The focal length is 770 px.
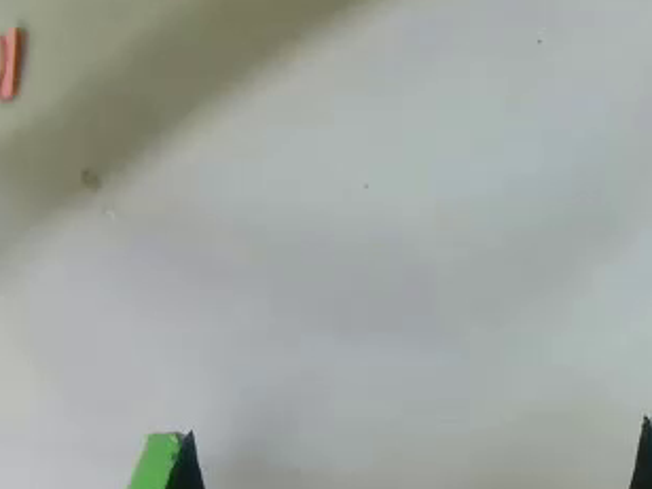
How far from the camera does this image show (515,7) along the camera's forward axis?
23.4 cm

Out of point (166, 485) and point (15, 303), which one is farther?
point (15, 303)

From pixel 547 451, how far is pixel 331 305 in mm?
81

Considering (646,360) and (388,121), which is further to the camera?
(388,121)

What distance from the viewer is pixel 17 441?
26.3cm

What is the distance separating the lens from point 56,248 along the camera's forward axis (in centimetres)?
26.4

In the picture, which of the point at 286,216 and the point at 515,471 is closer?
the point at 515,471

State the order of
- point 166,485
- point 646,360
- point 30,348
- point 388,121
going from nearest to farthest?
1. point 166,485
2. point 646,360
3. point 388,121
4. point 30,348

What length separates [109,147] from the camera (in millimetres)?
262

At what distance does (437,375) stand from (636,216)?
3.10 inches

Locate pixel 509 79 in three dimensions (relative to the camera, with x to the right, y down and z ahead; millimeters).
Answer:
(57, -52, 233)

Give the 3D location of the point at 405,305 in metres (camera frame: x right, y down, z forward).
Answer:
(0.024, 0.019, 0.235)

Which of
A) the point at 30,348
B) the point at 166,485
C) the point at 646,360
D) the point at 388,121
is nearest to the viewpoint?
the point at 166,485

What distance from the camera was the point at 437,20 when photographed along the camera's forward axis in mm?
240

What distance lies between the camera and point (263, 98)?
250mm

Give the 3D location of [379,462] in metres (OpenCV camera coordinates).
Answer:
(0.016, 0.068, 0.234)

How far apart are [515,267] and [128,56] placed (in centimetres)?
15.3

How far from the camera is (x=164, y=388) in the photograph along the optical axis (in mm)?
251

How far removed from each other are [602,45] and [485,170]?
0.056 metres

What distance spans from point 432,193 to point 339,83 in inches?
1.86

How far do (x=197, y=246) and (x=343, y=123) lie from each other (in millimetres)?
62

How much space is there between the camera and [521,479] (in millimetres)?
224

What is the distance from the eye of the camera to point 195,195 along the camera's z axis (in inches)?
9.97
